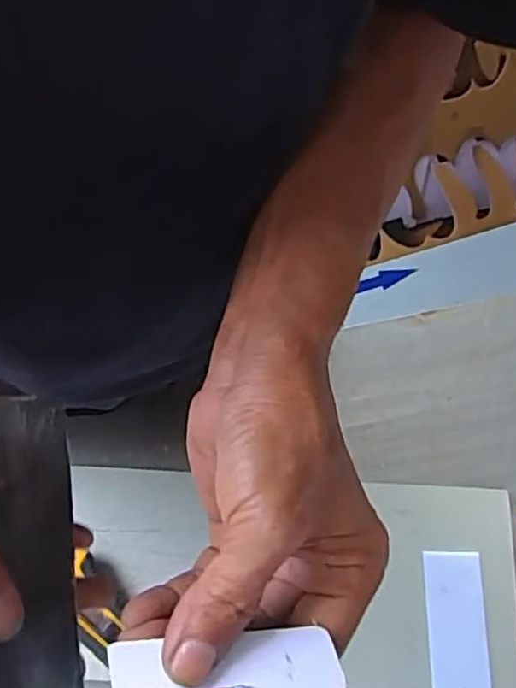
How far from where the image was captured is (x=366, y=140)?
0.307 metres

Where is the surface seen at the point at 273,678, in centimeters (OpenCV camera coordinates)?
(0.5, 11.8, 23.1)

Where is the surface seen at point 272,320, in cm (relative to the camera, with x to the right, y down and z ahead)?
(0.5, -0.9, 27.1)

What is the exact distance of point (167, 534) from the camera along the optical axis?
1.474 feet

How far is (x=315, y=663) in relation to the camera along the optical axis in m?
0.233

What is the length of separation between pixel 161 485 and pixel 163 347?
152mm

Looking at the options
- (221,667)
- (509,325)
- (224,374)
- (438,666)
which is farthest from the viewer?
(509,325)

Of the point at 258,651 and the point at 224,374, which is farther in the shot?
the point at 224,374

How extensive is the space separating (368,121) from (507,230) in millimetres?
1170

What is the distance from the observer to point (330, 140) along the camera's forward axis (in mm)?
306

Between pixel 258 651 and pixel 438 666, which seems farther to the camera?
pixel 438 666

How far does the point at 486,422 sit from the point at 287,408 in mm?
305

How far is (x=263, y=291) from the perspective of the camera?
0.284 meters

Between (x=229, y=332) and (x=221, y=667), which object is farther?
(x=229, y=332)

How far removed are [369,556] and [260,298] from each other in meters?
0.111

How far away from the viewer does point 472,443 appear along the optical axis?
49.6 centimetres

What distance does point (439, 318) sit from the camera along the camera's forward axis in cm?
53.4

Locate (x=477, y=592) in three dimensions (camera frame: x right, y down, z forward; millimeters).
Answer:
(148, 169, 455)

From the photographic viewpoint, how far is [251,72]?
266 mm

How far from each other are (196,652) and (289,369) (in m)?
0.106

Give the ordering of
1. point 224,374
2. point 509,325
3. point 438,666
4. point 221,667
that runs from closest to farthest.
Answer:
point 221,667 → point 224,374 → point 438,666 → point 509,325

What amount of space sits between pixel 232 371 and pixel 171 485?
0.702 ft

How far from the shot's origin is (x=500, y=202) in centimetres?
139.3
